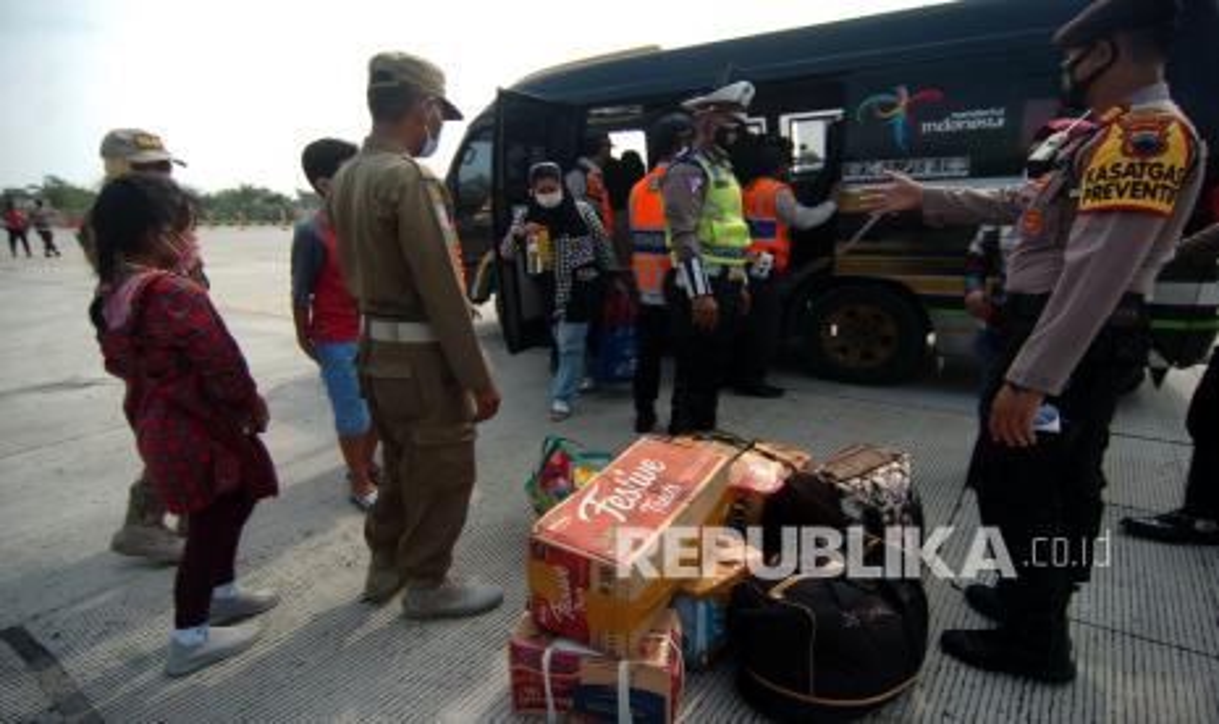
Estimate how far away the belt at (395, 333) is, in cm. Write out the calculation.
Edges: (363, 330), (434, 334)
Actual size ≈ 22.2 cm
Size in the image = √((434 - 363)² + (334 - 330)²) = 71 px
Focal length ≈ 680 px
Distance = focal length × actual size / size in the image = 680 × 22.2 / 71 = 212.6 cm
